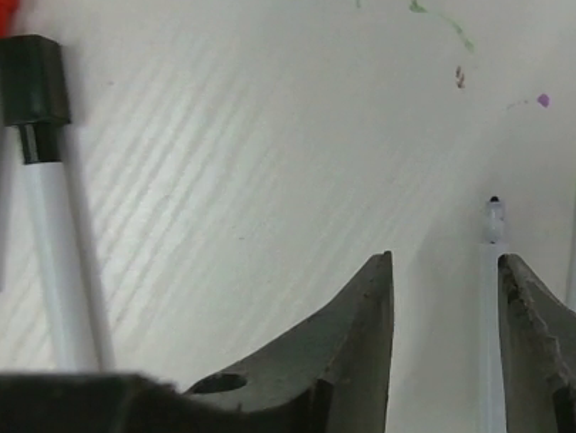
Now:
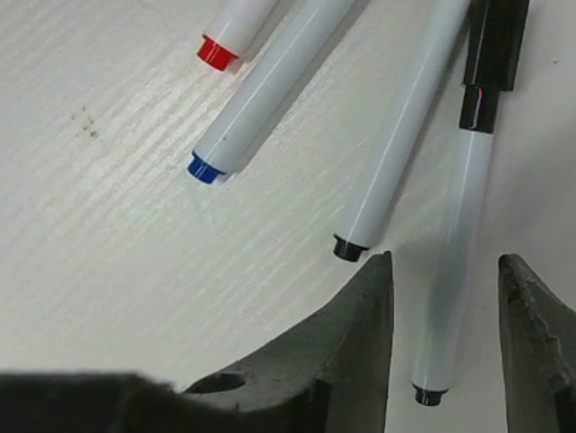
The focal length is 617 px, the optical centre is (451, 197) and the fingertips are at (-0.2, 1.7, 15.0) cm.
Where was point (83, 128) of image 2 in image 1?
out of view
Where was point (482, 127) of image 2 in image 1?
[45, 158]
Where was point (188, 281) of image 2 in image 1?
out of view
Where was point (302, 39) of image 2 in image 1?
out of view
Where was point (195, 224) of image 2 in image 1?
out of view
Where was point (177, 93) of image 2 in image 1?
out of view
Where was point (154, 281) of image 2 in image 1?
out of view
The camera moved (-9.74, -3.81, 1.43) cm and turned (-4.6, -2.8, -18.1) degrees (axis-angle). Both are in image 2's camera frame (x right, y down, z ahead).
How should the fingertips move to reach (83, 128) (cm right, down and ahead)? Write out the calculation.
Same point in image 1: out of view, so can't triangulate
Estimated depth ≈ 15.1 cm
Right of the camera = (x - centre x) * depth / focal length = (83 - 451) * 15.1 / 617 = -9.0 cm
Down from the camera = (y - centre y) * depth / focal length = (128 - 197) * 15.1 / 617 = -1.7 cm
From the fingertips = (right, down, depth) - fingertips = (-9.0, -1.7, 15.1) - (-0.2, 1.7, 15.0) = (-8.8, -3.4, 0.1) cm
Between the fingers? no
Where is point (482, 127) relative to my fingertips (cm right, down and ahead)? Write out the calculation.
Same point in image 1: (45, 158)
Lens distortion: small
With the camera's turn undone = (45, 158) rotated by (4.6, 2.8, 18.1) degrees = (119, -8)
Shift in x = 119 - 482 = -363 px
Pixels from centre = 119 - 451 = -332 px
Depth = (focal length * move right - pixels from centre * move ahead) / shift = (617 * (-9.74) - (-332) * 1.43) / (-363) = (-6009.58 - (-474.76)) / (-363) = -5534.82 / (-363) = 15.2 cm
Right of the camera = (x - centre x) * depth / focal length = (482 - 451) * 15.2 / 617 = 0.8 cm
Down from the camera = (y - centre y) * depth / focal length = (127 - 197) * 15.2 / 617 = -1.7 cm
From the fingertips = (right, down, depth) - fingertips = (0.8, -1.7, 15.2) - (-0.2, 1.7, 15.0) = (1.0, -3.4, 0.2) cm
Between the fingers? no
